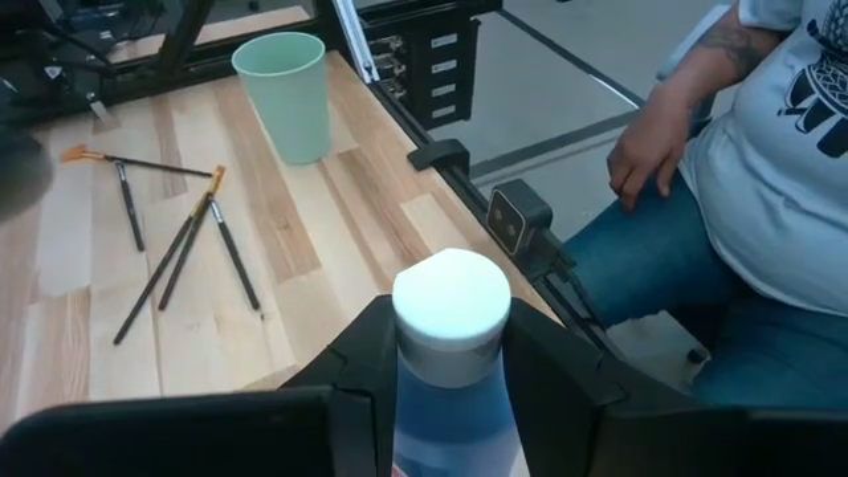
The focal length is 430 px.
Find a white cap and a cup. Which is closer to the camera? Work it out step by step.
White cap: at (452, 297), depth: about 9.9 cm
Cup: at (278, 61), depth: about 40.6 cm
Comparison: 9.9 < 40.6
Answer: white cap
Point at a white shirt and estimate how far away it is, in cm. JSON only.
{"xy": [763, 166], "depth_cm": 52.6}
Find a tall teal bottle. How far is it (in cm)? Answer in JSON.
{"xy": [455, 423], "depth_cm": 10.7}
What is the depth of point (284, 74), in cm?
35.6
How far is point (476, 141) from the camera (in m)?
1.795
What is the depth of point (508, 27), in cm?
248.7
